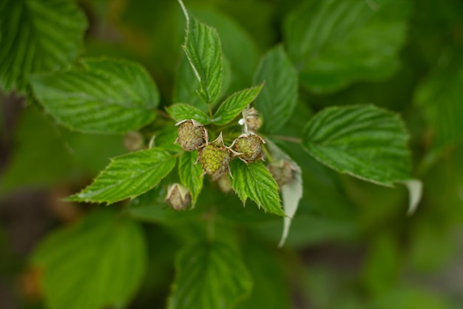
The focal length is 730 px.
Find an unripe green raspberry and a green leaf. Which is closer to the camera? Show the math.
Unripe green raspberry: pixel (214, 160), depth ≈ 26.4 cm
Green leaf: pixel (98, 96), depth ≈ 32.4 cm
Depths: 26.4 < 32.4
Answer: unripe green raspberry
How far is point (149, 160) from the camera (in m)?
0.288
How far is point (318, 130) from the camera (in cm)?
32.2
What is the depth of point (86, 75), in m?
0.324
